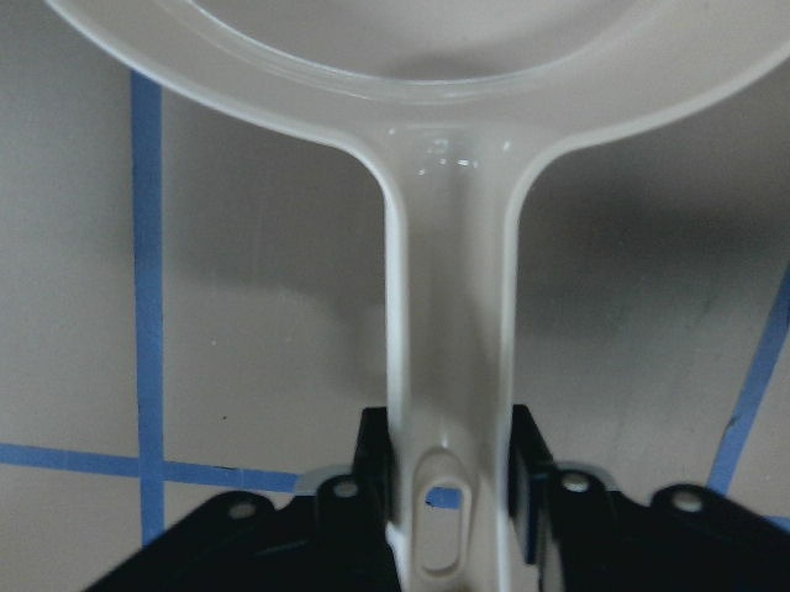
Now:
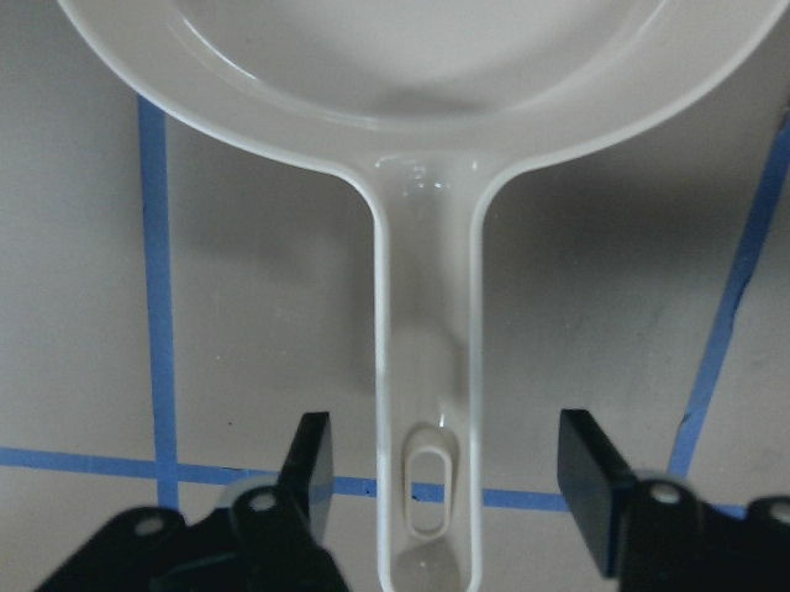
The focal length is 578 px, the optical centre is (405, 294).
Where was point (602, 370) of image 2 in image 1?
[643, 367]
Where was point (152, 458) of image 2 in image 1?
[135, 454]
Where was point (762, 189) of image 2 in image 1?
out of view
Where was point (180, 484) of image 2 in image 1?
[167, 483]
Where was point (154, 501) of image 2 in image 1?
[136, 501]
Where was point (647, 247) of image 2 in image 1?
[701, 229]
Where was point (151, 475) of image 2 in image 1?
[133, 473]
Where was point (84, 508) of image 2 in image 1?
[60, 509]
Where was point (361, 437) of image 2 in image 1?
hidden
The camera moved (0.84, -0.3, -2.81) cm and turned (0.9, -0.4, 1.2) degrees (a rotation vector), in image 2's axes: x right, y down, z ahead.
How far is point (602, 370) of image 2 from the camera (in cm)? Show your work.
Same point in image 1: (643, 367)
Lens distortion: small
Without the rotation = (643, 367) rotated by (-0.9, 0.4, -1.2) degrees = (650, 371)
Shift in x = 650 − 602 = 48 px
Pixels from centre = 650 − 405 = 245 px
Depth = (focal length × move right − pixels from centre × move ahead) / shift = (578 × 0.84 − 245 × (-2.81)) / 48 = (485.52 − (-688.45)) / 48 = 1173.97 / 48 = 24.5 cm
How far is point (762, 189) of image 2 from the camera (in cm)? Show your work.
Same point in image 1: out of view, so can't triangulate
Depth by eye ≈ 22.6 cm
